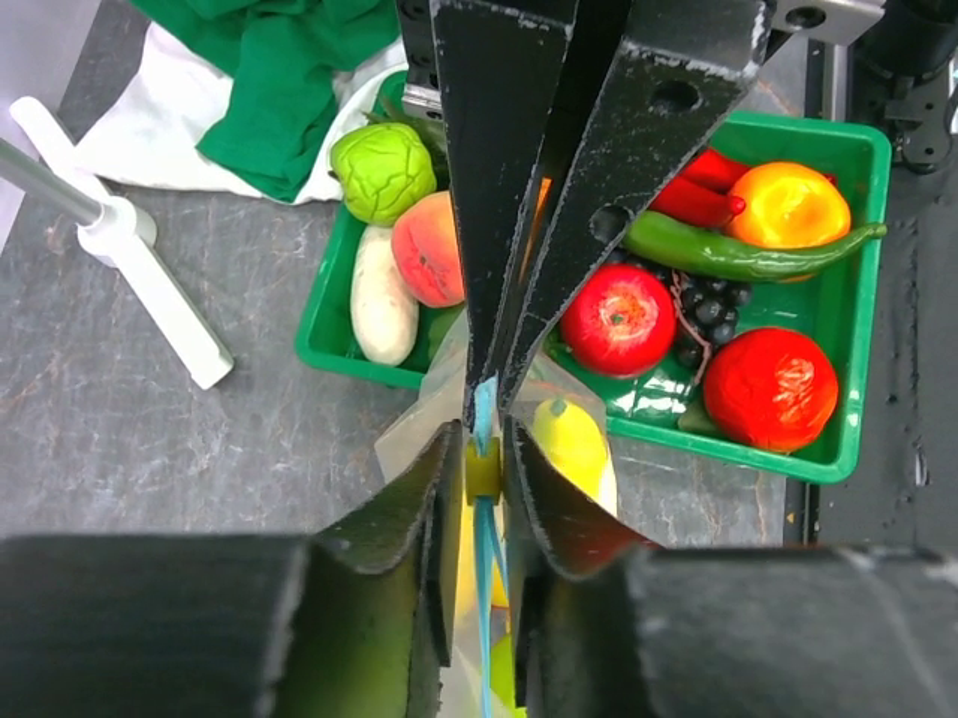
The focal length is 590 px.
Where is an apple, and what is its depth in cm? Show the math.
Location: (617, 328)
Opposite edges: (580, 363), (661, 283)
Apparent size = sqrt((661 - 580)^2 + (363 - 283)^2) = 114 px
Physical size: about 7.5 cm
Distance from the camera = focal length * physical size / apparent size = 590 * 7.5 / 114 = 38.8 cm
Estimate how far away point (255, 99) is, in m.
0.484
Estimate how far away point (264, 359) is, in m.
0.483
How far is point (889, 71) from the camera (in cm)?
45.3
